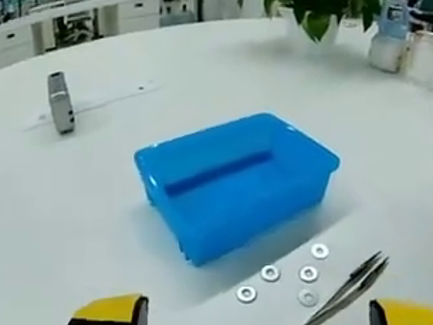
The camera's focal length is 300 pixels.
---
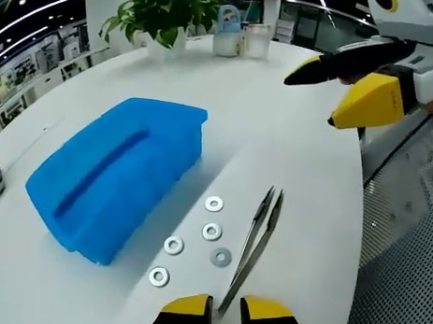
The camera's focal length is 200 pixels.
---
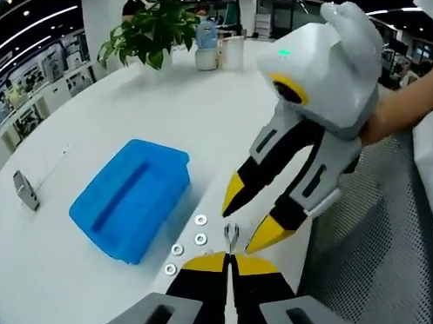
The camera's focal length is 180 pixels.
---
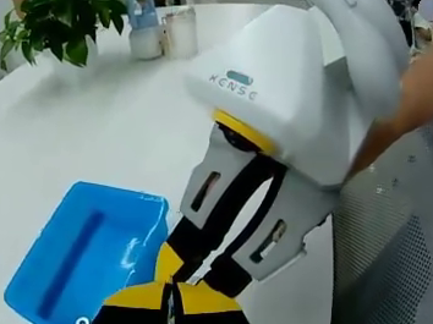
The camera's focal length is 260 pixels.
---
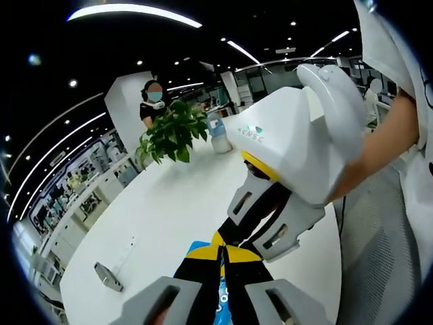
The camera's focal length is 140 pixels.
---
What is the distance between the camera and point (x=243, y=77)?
427.6cm.
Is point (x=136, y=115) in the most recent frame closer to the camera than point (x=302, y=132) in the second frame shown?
No.
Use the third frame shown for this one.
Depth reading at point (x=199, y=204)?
25.6cm.
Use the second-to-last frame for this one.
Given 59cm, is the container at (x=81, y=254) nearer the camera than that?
Yes.
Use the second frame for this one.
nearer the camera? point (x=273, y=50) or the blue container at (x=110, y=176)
The blue container at (x=110, y=176).
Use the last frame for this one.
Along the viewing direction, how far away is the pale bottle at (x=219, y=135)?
67.2cm.
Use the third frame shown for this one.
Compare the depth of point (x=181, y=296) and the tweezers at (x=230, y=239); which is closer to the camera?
Point (x=181, y=296).
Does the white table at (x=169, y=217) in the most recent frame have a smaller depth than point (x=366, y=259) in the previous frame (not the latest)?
No.
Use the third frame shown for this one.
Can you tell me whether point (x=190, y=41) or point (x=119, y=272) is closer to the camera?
Point (x=119, y=272).
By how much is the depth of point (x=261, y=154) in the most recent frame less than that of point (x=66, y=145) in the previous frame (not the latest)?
34.6cm.
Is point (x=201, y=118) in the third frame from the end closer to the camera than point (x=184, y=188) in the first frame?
No.
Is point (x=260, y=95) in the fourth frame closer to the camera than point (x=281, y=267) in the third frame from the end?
Yes.
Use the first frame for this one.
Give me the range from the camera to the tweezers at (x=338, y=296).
21.2cm.
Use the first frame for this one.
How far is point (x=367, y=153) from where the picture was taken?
36.8cm.
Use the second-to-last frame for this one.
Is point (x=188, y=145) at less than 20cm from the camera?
No.
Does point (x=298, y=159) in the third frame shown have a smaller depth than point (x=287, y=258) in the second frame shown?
No.
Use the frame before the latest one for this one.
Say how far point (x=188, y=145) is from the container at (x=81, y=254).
22.4cm.
